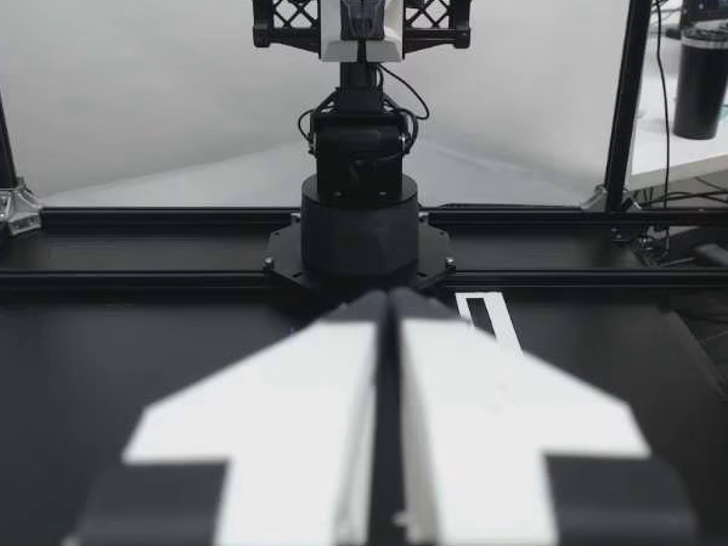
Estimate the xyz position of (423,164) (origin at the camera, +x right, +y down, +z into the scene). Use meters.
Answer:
(0.079, -0.143, 1.021)

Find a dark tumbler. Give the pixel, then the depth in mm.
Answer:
(707, 79), 1146 mm

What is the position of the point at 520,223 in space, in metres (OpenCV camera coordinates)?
(0.183, -0.058, 0.900)

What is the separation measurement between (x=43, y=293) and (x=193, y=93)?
339 mm

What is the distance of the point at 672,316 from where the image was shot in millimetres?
710

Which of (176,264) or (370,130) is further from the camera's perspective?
(176,264)

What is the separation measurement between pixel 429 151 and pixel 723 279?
0.408m

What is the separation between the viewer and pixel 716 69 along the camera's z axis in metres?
1.137

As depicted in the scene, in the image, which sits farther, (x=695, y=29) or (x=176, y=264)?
(x=695, y=29)

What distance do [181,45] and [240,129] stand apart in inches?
4.99

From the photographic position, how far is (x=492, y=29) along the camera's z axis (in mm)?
919

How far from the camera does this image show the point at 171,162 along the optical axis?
1006 millimetres

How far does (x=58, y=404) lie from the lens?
0.600 meters

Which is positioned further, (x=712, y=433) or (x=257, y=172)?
(x=257, y=172)

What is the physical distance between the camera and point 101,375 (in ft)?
2.077

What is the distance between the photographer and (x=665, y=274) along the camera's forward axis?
2.501 feet

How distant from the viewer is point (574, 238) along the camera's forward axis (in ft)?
2.830

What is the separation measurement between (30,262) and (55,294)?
9.5 centimetres
